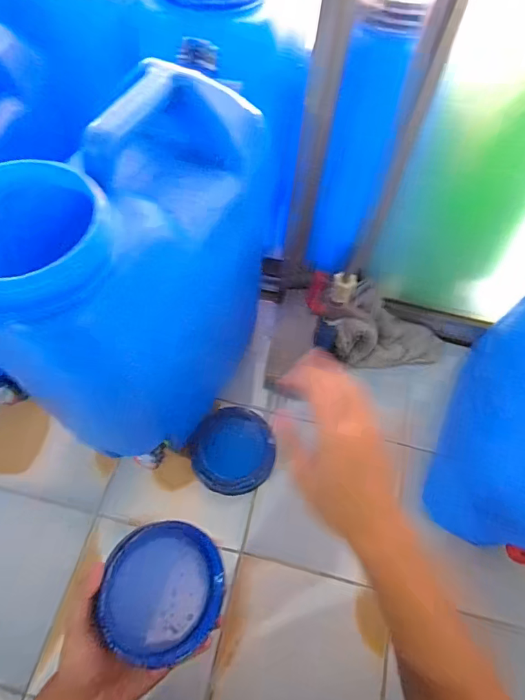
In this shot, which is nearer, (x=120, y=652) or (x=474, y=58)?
(x=120, y=652)

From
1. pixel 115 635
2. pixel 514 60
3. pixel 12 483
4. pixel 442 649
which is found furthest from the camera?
pixel 12 483

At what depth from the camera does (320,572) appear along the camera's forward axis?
58.7cm

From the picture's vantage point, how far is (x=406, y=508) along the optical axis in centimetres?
63.2

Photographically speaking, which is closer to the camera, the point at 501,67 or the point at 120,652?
the point at 120,652

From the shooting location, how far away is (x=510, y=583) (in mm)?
594

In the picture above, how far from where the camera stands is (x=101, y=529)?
0.575 meters

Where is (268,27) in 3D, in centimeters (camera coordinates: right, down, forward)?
(0.6, -34.3, 47.2)

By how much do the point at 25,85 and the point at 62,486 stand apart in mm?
571

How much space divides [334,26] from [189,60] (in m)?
0.141

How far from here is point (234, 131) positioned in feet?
1.361

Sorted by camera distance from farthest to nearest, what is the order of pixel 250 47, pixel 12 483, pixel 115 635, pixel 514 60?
pixel 12 483
pixel 514 60
pixel 250 47
pixel 115 635

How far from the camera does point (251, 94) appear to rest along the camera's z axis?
20.22 inches

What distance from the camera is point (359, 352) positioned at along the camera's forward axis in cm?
70.4

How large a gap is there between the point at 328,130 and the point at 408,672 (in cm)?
54.3

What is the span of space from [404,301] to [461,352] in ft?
0.468

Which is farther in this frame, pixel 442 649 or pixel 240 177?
pixel 240 177

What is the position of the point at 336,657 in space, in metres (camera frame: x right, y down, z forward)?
(0.090, 0.375, 0.543)

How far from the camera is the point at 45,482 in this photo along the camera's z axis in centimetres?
71.0

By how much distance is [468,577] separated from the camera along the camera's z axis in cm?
60.1

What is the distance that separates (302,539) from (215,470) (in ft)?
0.489

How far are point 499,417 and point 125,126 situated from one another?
0.454 meters

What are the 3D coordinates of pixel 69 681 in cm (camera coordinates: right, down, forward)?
(-16.8, 28.8, 38.7)
